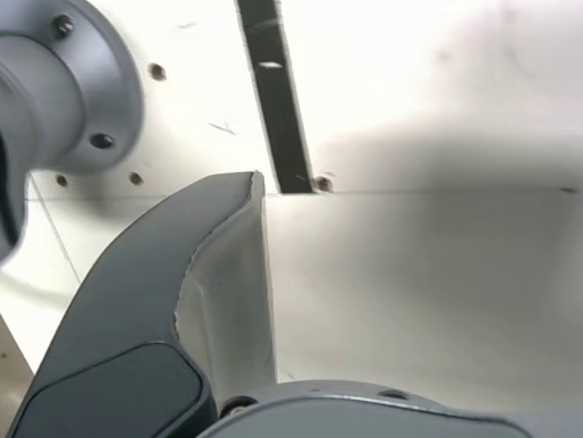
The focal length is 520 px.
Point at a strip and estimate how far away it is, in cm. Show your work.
Location: (265, 54)
Opposite edges: (249, 53), (284, 45)
Span in the image = sqrt((284 - 249)**2 + (53 - 45)**2) = 36 px
Real span ~ 1.7 cm
Distance from the camera = focal length * real span / span in the image = 520 * 1.7 / 36 = 24.6 cm
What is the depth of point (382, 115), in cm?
23.7
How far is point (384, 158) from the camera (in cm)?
24.7
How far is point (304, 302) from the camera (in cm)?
31.2
